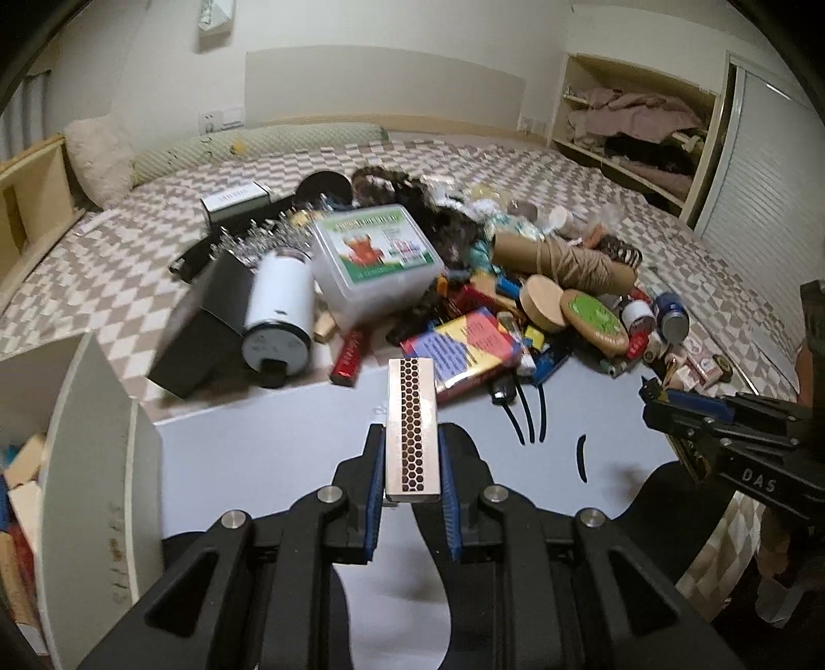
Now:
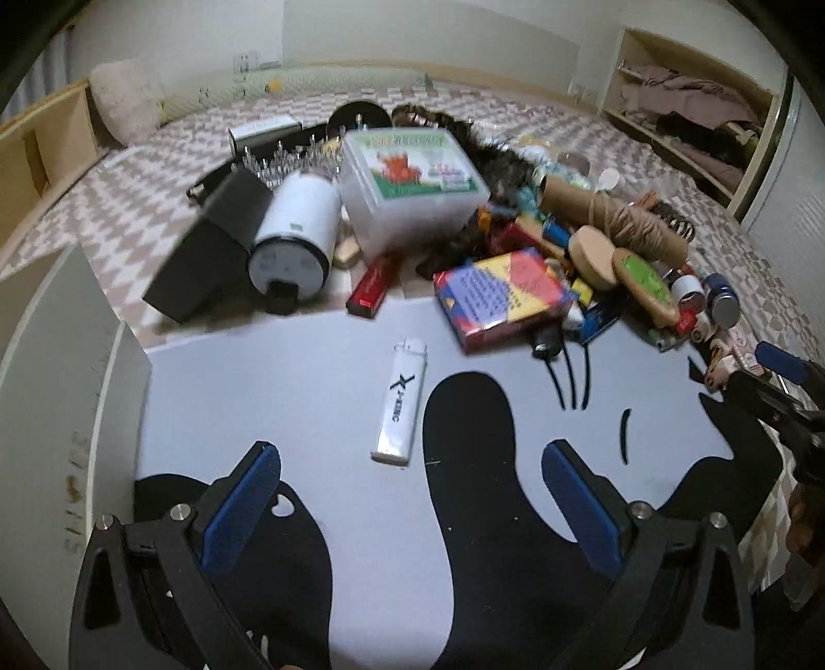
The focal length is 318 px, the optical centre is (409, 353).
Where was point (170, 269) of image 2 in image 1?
[171, 353]
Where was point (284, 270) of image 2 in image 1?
[274, 351]
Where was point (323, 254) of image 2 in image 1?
[305, 333]
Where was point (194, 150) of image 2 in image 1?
[168, 218]
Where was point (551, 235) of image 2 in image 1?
[503, 289]
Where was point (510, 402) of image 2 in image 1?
[476, 445]
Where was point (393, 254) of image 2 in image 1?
[365, 327]
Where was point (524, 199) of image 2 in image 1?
[478, 255]
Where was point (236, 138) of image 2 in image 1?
[209, 210]
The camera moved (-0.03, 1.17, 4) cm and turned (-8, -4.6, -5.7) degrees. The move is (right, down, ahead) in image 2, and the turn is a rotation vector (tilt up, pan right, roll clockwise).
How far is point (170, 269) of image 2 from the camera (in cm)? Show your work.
Match in image 1: (171, 353)
Lens distortion: too large to triangulate
Depth by eye ≈ 17.0 cm
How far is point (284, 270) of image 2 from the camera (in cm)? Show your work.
Match in image 1: (274, 351)
Lens distortion: too large to triangulate
Depth by eye ≈ 20.3 cm
